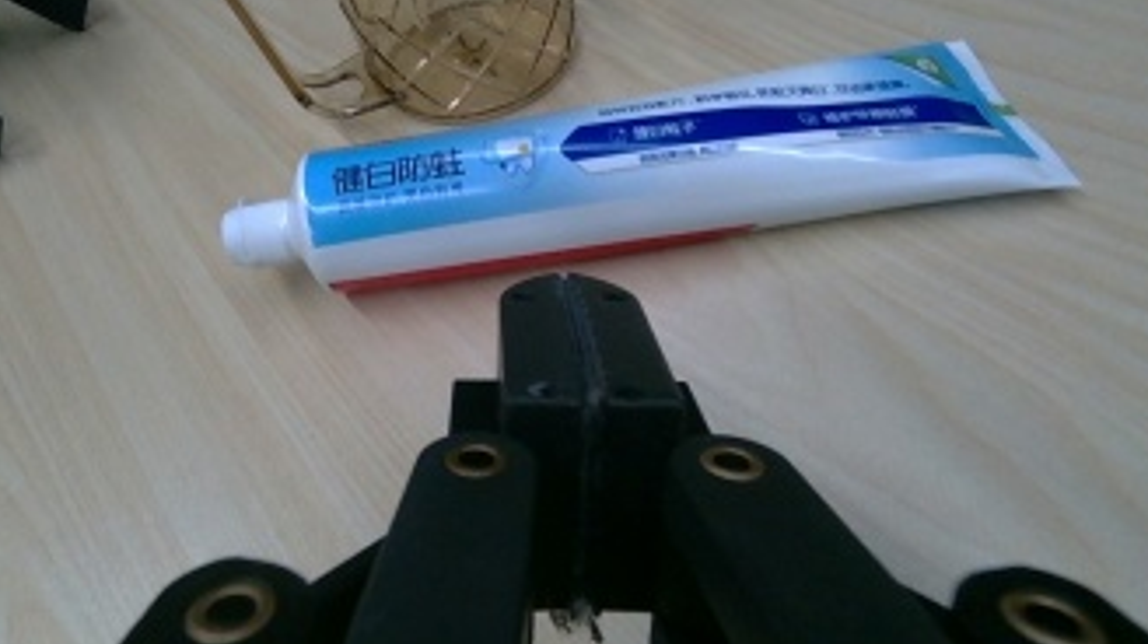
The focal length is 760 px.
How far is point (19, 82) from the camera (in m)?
0.323
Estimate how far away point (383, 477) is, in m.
0.177
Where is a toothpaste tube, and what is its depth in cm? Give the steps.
Pixel: (656, 176)
Edges: (220, 227), (1013, 114)
Size in the image = √((1013 - 220)² + (227 - 114)²) = 801 px
Actual size ≈ 20.8 cm
Depth = focal length × actual size / size in the image = 760 × 20.8 / 801 = 19.7 cm
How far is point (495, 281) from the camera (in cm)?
20.5
